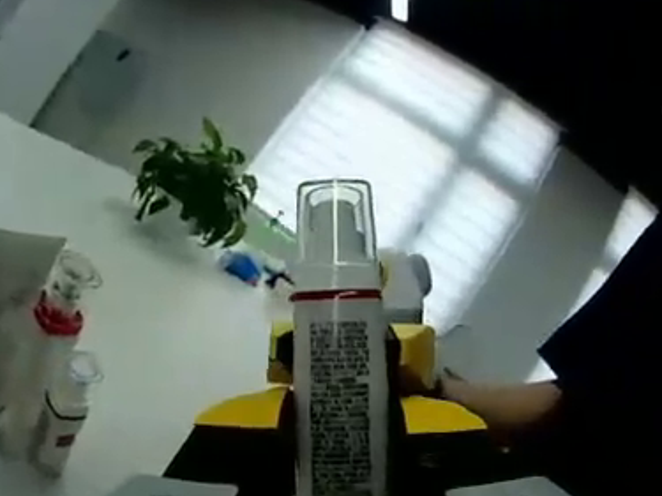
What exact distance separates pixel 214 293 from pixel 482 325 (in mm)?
1932

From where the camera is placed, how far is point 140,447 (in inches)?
12.13

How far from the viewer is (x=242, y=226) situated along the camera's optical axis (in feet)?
3.619

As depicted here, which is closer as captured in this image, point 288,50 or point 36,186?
point 36,186

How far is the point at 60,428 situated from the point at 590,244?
2.919m

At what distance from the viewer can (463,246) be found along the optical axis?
238.3cm

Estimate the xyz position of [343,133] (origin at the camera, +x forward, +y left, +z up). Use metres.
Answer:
(2.557, -0.087, 0.809)

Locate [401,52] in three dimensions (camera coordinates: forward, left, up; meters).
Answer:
(2.560, -0.546, 1.501)

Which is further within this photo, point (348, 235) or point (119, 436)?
point (119, 436)

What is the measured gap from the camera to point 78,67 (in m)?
2.775

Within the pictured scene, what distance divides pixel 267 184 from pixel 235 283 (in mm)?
1543

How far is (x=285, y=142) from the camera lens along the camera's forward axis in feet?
8.524

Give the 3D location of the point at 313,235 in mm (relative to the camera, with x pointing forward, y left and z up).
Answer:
(123, 6, 4)

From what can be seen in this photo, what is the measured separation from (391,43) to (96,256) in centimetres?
270.5

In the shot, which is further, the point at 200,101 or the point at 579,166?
the point at 200,101

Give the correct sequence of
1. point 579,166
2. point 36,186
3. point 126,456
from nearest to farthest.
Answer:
point 126,456 → point 36,186 → point 579,166

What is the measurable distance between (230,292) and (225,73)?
7.483 ft

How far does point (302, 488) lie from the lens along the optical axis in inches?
3.46

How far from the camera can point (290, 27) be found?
266.4cm

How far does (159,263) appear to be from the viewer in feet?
2.730

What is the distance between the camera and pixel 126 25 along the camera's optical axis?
9.184 feet

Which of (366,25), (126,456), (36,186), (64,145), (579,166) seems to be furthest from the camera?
(366,25)

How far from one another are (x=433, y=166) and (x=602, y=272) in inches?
59.58
